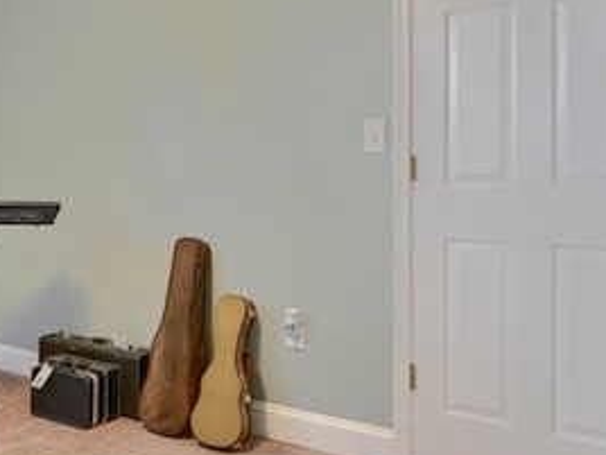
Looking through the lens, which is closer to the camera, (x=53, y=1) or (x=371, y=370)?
(x=371, y=370)

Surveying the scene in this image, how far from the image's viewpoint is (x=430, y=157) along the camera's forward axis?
260 cm

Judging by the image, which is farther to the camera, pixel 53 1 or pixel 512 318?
pixel 53 1

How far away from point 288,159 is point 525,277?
0.94 meters

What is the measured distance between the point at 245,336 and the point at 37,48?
1.84 metres

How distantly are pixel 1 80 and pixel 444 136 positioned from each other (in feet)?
7.71

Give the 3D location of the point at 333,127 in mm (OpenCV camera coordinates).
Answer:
(104, -387, 2719)

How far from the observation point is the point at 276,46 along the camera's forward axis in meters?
2.79

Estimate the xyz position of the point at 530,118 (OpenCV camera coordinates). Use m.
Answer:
(0.72, -0.37, 2.46)

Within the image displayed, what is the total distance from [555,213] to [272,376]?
1.21 metres

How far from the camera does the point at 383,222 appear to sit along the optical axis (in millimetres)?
2670

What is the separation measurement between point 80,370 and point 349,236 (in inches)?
50.3

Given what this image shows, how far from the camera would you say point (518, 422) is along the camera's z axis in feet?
8.36

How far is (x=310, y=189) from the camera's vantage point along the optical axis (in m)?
2.78

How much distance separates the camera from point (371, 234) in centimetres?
269

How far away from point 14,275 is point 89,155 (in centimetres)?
83

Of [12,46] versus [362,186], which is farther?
[12,46]

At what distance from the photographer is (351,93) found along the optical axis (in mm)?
2681

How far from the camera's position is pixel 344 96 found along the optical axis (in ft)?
8.83

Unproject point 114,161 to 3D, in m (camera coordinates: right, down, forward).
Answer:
(-0.90, -0.31, 3.21)

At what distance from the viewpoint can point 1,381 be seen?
3.40m
